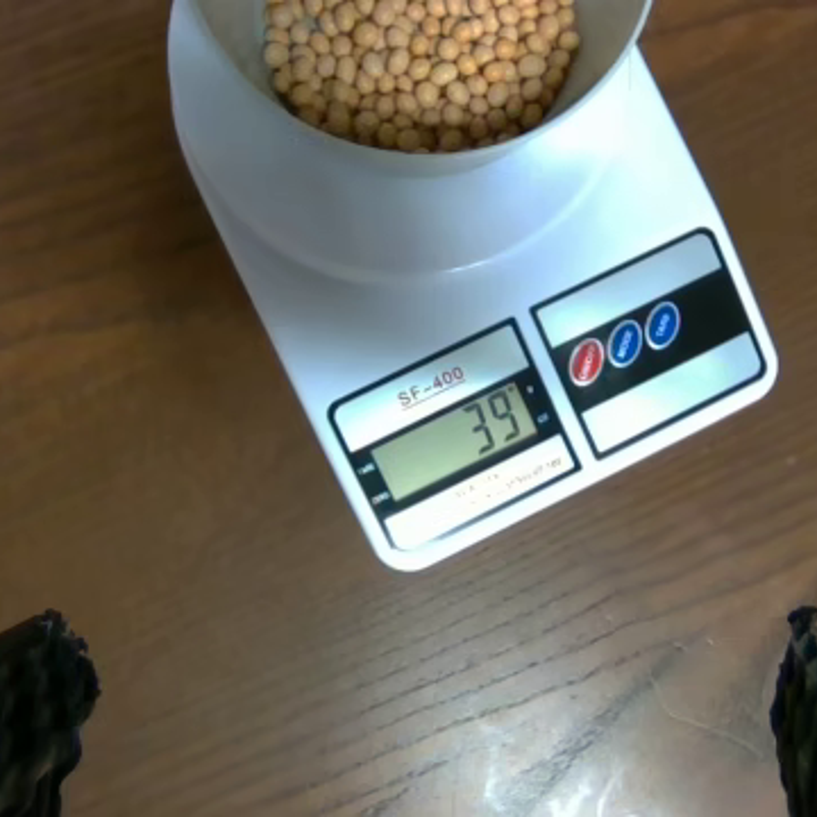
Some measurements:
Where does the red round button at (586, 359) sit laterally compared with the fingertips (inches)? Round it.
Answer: right 2 in
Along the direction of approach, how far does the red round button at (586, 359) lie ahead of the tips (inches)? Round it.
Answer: approx. 6 in
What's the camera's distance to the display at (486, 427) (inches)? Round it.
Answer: approx. 9 in
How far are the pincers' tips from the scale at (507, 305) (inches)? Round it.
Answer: approx. 6 in
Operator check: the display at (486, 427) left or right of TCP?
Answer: right
